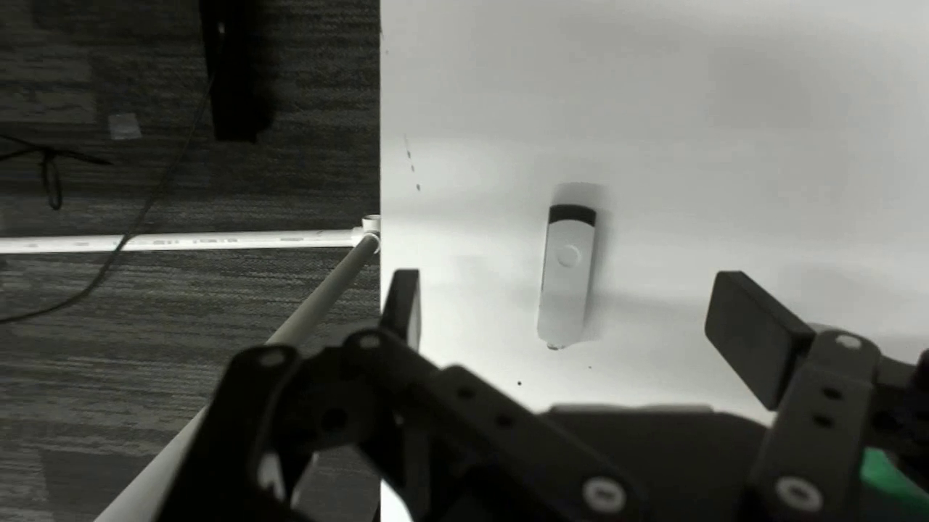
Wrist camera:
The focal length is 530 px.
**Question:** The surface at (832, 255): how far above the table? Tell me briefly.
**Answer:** Relative to the table, the height of the surface at (832, 255) is 0.0 centimeters.

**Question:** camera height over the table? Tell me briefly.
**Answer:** The lens's height over the table is 20.9 centimeters.

